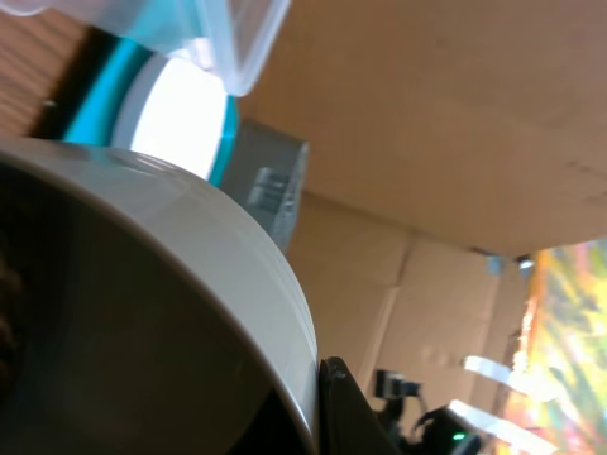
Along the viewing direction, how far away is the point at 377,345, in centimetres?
119.2 centimetres
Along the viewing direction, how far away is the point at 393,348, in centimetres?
119.6 centimetres
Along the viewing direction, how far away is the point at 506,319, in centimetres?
124.6 centimetres
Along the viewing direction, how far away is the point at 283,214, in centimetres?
60.6 centimetres
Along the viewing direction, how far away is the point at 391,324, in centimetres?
120.8 centimetres
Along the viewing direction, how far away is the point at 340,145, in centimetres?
88.9 centimetres
